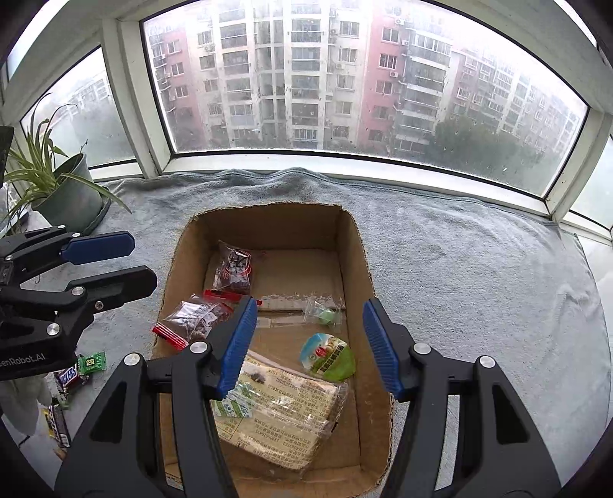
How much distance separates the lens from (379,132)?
33.9cm

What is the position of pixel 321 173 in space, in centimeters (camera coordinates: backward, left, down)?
(-36.3, -2.2, -10.8)

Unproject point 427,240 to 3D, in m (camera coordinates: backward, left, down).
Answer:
(-0.296, -0.165, -0.002)

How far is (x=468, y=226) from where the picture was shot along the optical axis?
31.4 centimetres

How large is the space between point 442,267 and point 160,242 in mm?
386

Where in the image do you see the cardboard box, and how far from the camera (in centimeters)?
[360,268], 20.7 centimeters

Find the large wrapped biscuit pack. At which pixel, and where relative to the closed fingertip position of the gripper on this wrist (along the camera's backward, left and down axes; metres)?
(283, 417), offset (-0.007, 0.019, 0.091)

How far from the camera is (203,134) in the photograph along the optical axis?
1.184 feet

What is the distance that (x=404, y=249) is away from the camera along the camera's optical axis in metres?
0.287

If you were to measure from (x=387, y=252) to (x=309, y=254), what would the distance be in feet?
0.321

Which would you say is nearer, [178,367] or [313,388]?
[178,367]

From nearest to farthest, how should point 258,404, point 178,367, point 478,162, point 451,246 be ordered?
point 178,367 → point 258,404 → point 451,246 → point 478,162

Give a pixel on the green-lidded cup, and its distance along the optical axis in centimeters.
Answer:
[329,358], 18.7 centimeters

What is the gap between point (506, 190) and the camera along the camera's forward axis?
0.359 meters

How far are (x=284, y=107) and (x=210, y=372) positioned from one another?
358 millimetres

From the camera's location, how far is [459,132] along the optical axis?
0.306m

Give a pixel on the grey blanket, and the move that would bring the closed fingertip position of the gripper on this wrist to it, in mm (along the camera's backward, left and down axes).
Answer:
(478, 268), offset (-138, -238, 1)

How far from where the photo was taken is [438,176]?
0.365m

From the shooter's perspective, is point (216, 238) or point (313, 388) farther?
point (216, 238)

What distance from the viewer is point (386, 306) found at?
0.785 ft

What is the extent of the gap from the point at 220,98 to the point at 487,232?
486 millimetres
